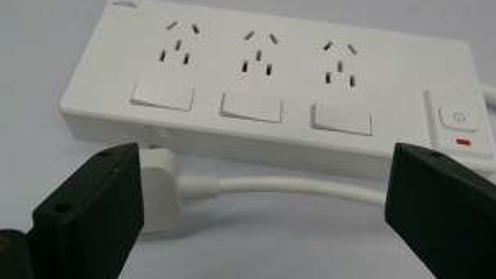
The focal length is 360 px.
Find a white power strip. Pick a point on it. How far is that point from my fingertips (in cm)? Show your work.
Where the fingertips would meet: at (274, 169), depth ≈ 11.2 cm
White power strip: at (272, 91), depth ≈ 18.0 cm
Forward = object depth - fingertip depth = 18.0 - 11.2 = 6.8 cm
Right of the fingertips ≈ 0.5 cm
Down from the fingertips ≈ -3.8 cm
Straight-line distance = √(forward² + right² + down²) = √(6.8² + 0.5² + (-3.8)²) = 7.8 cm
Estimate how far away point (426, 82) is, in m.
0.188
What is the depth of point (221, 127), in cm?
16.8
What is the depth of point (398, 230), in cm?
9.9
